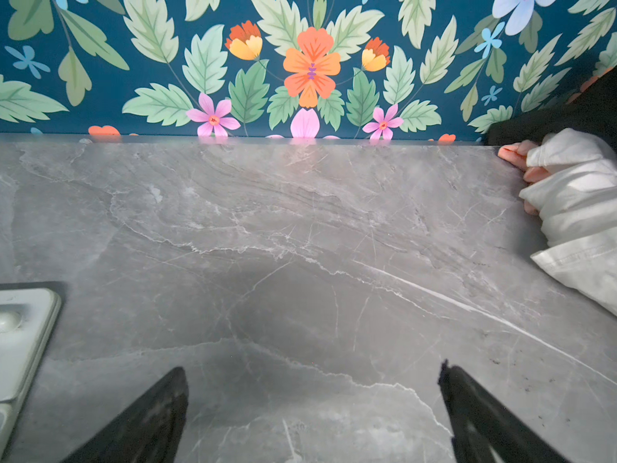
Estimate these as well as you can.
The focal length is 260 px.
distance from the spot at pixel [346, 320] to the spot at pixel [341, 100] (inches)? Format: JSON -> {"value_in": 10.9}
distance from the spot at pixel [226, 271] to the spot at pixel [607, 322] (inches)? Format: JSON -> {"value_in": 15.3}
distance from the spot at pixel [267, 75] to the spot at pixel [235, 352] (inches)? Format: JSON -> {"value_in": 11.4}
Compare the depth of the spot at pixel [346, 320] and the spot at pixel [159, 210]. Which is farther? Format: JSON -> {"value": "spot at pixel [159, 210]"}
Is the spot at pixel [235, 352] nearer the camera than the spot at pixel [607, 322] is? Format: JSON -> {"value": true}
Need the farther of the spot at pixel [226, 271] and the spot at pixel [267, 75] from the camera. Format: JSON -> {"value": "spot at pixel [267, 75]"}
